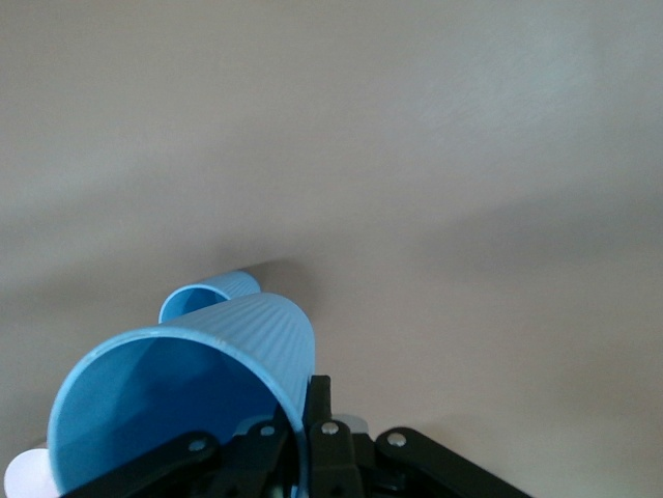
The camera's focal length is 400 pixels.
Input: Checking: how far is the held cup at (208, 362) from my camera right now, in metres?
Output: Close to 0.207m.
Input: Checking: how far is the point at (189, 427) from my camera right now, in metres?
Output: Close to 0.181m.
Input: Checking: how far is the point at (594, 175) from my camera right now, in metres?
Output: Close to 0.412m.
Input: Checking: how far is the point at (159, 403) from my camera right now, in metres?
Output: Close to 0.171m.
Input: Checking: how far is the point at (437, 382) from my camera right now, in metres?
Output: Close to 0.473m.
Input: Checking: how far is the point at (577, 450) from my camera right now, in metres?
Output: Close to 0.475m.
